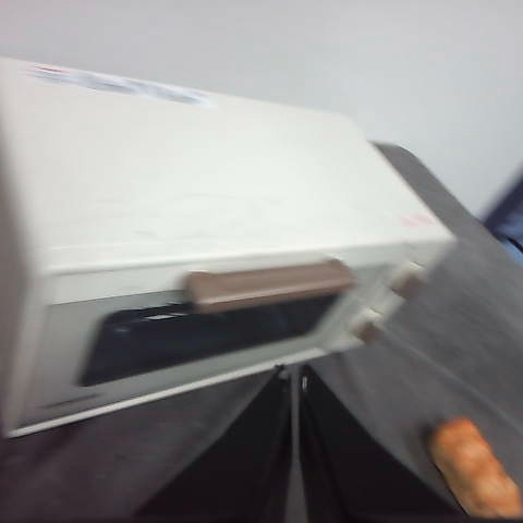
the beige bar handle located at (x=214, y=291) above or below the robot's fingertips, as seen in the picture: above
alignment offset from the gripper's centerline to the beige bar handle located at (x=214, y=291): 2.0 inches to the left and 2.0 inches down
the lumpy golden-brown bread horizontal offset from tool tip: 7.1 inches to the right
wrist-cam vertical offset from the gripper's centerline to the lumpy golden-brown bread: 12.0 inches down
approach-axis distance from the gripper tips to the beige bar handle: 6.7 inches
